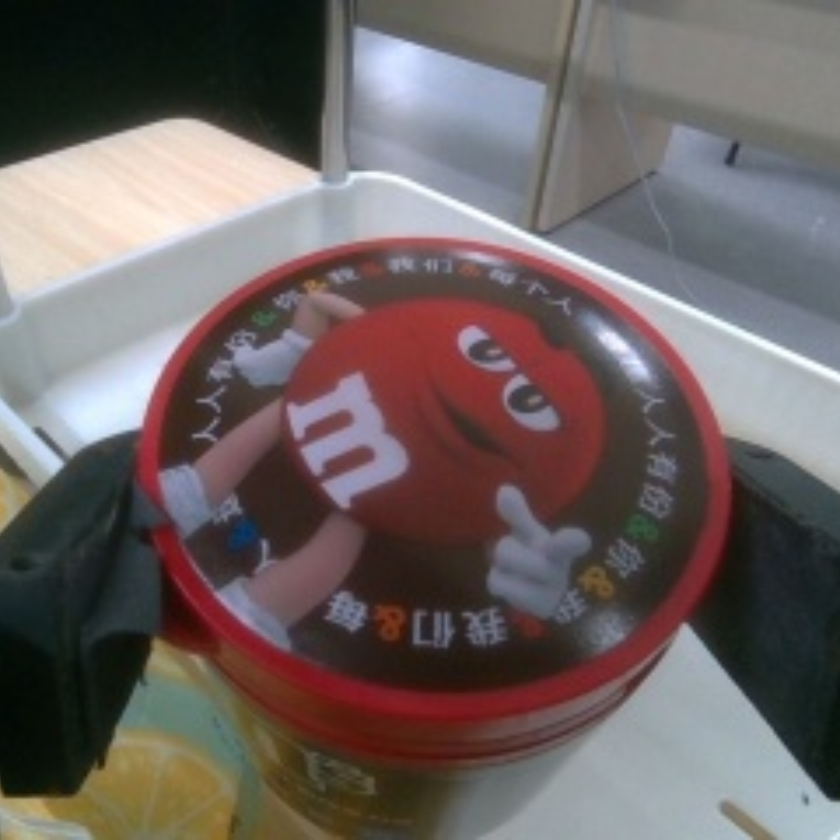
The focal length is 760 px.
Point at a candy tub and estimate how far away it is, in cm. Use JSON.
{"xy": [425, 523], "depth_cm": 7.8}
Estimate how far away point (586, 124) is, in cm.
154.9
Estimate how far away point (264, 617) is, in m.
0.073
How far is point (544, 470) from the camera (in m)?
0.082
